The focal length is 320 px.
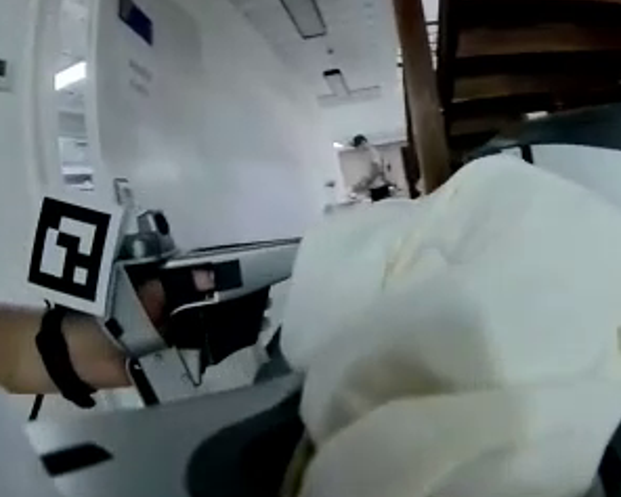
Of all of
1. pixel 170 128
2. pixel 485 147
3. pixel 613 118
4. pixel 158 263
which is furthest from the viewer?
pixel 170 128

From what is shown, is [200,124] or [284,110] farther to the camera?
[284,110]

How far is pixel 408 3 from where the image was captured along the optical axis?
4.214 ft

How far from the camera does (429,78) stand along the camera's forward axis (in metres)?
1.35

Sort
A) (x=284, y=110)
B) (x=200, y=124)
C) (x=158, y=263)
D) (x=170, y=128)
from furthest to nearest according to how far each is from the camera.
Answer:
(x=284, y=110)
(x=200, y=124)
(x=170, y=128)
(x=158, y=263)

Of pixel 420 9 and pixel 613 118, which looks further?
pixel 420 9

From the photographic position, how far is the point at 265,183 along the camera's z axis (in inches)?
103.13

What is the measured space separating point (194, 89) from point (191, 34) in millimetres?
341

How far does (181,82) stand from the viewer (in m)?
1.55

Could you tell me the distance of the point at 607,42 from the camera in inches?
33.10

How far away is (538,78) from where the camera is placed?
1165mm

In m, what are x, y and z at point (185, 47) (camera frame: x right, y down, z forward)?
(-0.742, -1.027, 1.591)

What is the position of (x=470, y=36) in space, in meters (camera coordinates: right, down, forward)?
(0.613, -0.917, 1.046)

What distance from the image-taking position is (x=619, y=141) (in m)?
0.32

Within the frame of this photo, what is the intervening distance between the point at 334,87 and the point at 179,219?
293.9 cm

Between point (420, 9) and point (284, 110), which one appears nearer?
point (420, 9)

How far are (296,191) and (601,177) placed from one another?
310.6 centimetres

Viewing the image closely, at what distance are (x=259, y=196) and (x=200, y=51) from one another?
106.3 centimetres

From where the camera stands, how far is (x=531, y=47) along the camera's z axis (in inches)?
38.46

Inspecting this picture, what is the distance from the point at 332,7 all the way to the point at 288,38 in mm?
675

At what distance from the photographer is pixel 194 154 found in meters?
1.65

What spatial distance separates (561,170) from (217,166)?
1.79 meters

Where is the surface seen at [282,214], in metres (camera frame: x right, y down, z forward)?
(-0.248, -0.287, 2.852)
